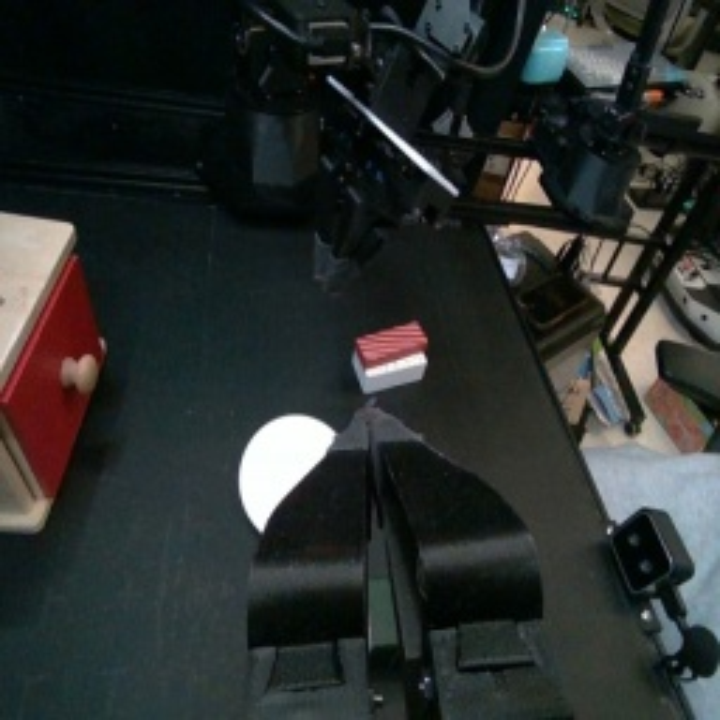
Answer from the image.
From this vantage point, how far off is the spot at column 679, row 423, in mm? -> 1391 mm
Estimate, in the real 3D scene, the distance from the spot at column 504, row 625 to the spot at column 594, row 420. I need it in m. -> 1.551 m
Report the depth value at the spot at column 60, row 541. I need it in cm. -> 33.0 cm
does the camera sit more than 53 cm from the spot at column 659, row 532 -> No
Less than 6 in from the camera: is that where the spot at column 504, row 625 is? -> Yes
